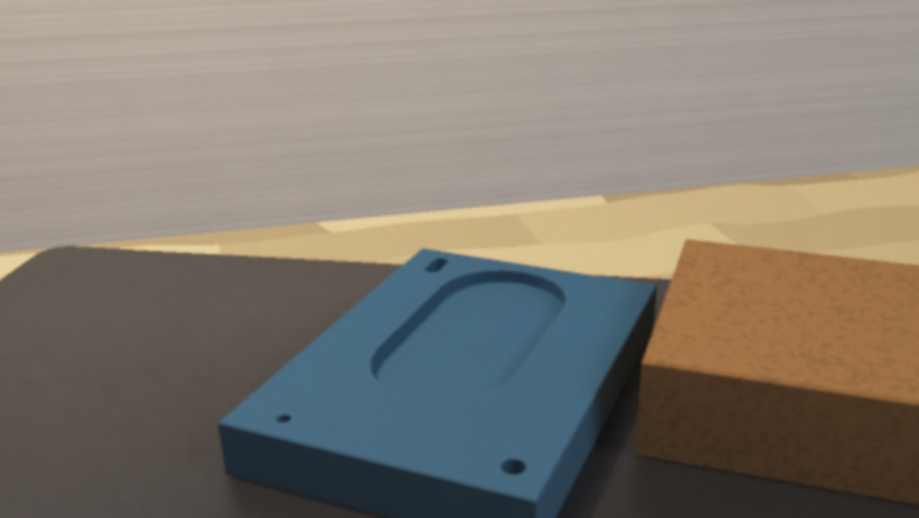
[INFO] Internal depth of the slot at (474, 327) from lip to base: 5 millimeters
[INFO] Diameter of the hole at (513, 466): 7 millimeters
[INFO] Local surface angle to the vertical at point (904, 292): 90 degrees
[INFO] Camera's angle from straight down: 66 degrees
